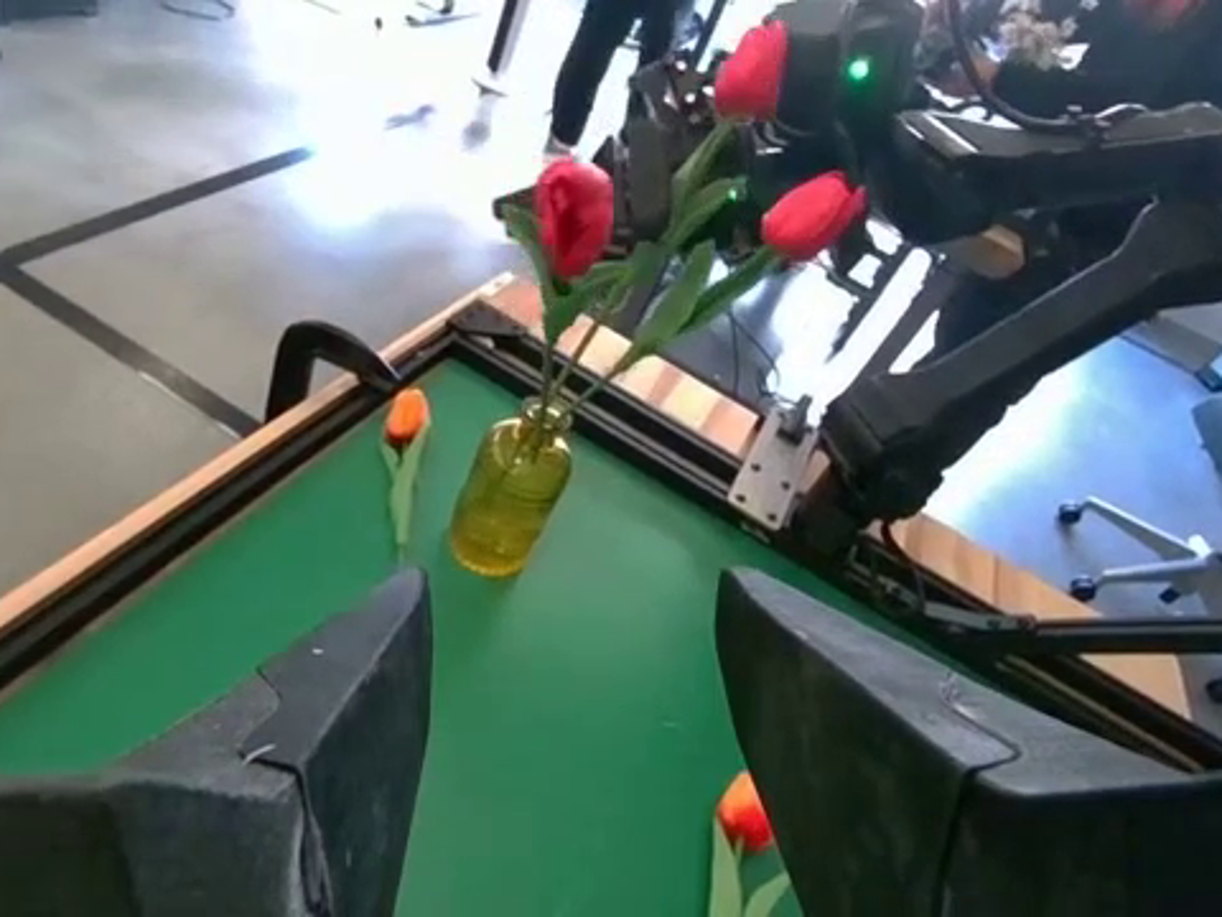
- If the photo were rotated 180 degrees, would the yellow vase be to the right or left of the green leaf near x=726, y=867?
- right
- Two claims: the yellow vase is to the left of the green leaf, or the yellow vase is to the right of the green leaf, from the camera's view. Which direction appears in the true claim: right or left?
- left
